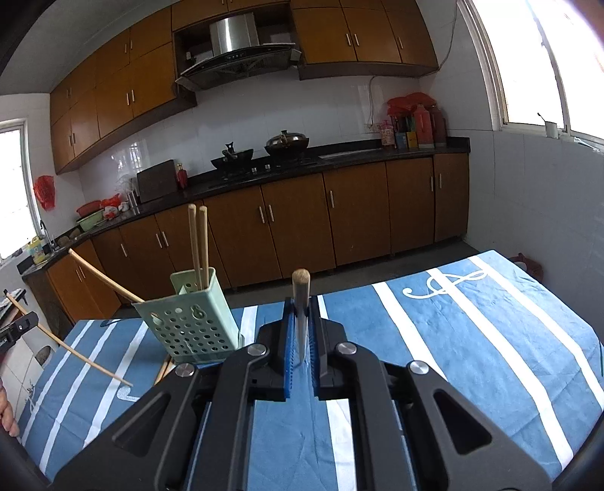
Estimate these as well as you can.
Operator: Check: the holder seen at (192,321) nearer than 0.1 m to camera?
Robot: Nope
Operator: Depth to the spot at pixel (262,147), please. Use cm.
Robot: 175.5 cm
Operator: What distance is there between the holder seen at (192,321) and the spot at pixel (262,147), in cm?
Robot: 173.1 cm
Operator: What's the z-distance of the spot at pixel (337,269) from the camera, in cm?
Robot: 167.7 cm
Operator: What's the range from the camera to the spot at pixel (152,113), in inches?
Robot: 50.9 in
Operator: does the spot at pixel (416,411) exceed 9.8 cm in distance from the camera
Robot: Nope
